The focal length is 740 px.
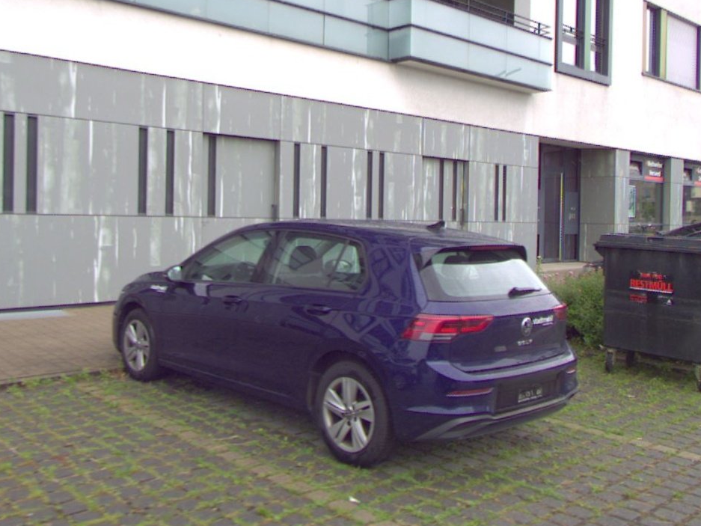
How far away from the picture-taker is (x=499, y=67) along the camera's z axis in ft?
51.5

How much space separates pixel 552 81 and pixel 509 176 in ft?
8.97

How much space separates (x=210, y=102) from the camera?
11.1 metres

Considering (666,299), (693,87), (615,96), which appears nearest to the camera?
(666,299)

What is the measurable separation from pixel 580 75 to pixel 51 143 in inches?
549

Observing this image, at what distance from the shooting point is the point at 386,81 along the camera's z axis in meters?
13.9

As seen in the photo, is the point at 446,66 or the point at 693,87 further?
the point at 693,87

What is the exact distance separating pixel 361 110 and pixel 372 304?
9.38 metres

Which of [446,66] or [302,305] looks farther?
[446,66]

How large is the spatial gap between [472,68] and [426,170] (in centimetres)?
219

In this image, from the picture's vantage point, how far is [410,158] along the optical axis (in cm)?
1454

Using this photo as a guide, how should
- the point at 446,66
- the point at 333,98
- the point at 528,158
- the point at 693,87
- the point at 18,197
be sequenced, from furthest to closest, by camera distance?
the point at 693,87 > the point at 528,158 > the point at 446,66 > the point at 333,98 > the point at 18,197

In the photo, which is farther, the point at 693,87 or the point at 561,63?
the point at 693,87

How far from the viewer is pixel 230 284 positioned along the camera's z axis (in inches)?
221

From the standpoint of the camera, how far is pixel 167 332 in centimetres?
607

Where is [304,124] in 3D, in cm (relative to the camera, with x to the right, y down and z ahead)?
(-79, -226, 1249)

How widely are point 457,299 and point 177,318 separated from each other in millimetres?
2611

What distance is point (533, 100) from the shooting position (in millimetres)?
17505

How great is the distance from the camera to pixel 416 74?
47.5 feet

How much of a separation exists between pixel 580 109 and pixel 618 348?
1258cm

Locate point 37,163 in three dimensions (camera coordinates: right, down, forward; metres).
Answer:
(-4.04, -1.23, 9.18)

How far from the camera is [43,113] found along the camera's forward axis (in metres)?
9.19

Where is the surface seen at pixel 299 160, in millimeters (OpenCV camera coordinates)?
(-869, -1671, 12488)
